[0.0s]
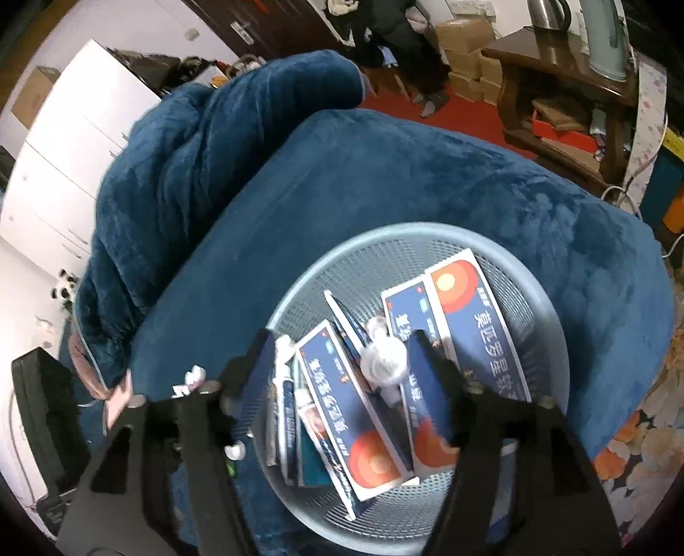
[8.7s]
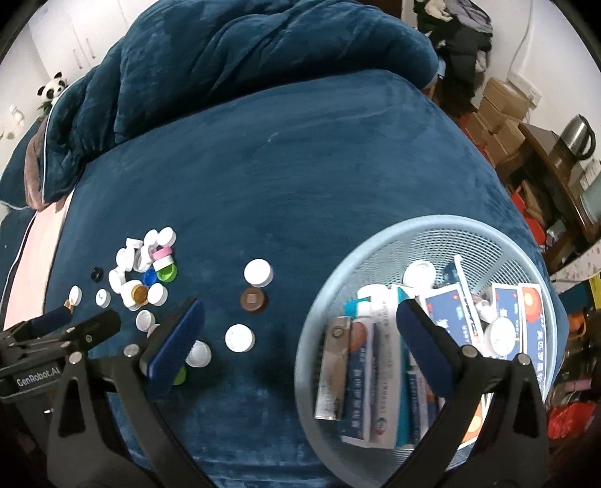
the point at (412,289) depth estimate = 19.3 centimeters
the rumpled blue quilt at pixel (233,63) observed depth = 36.4 centimeters
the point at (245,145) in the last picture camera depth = 35.3 centimeters
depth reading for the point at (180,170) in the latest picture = 35.1 centimeters
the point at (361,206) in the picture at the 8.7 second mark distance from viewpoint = 27.0 centimeters
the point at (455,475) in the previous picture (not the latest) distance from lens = 4.4 centimeters
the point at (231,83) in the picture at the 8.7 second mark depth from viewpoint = 40.5 centimeters
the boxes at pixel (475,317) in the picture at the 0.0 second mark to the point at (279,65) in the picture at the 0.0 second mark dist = 69.7 centimeters
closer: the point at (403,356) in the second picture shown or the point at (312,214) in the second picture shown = the point at (403,356) in the second picture shown
